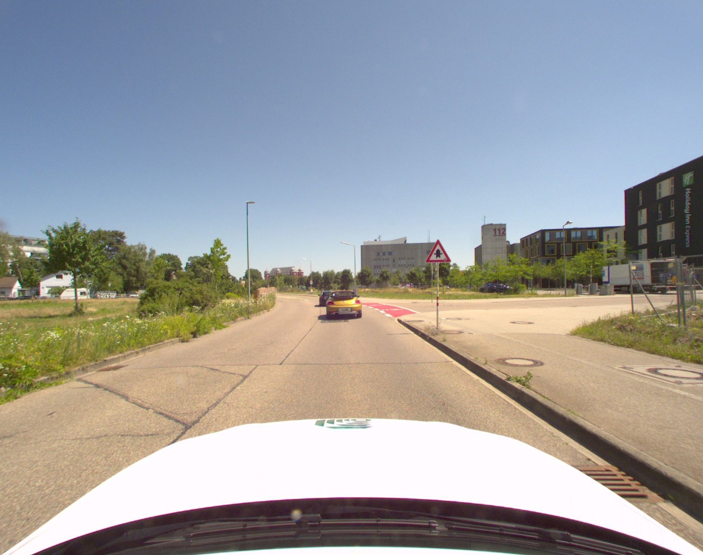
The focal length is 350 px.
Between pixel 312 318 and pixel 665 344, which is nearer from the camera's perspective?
pixel 665 344

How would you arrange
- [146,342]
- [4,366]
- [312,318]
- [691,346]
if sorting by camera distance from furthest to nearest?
[312,318] → [146,342] → [691,346] → [4,366]

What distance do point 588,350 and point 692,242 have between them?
54.7 m

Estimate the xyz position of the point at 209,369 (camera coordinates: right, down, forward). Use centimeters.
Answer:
(-273, 174, 647)

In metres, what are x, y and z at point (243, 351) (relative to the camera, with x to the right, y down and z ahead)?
(-2.64, 1.79, 8.26)

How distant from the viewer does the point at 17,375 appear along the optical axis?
552 cm

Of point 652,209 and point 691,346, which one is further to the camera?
point 652,209

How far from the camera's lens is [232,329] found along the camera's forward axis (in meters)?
13.8

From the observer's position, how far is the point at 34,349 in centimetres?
614

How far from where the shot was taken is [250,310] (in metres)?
19.8

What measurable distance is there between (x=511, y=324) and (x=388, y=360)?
632 centimetres

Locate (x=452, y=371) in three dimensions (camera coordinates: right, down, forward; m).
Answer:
(1.78, 1.66, 6.20)

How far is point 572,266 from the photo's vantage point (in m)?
70.1

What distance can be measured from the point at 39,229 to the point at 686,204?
6637cm

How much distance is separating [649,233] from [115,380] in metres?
68.6

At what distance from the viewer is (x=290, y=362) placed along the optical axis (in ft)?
22.9

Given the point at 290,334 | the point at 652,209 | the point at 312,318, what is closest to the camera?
the point at 290,334

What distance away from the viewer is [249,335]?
38.8 ft

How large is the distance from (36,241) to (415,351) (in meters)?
20.9

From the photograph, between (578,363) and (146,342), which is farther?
(146,342)

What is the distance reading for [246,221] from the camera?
84.7 feet

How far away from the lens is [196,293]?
20.4m

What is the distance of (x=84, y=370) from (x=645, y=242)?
69.7 metres
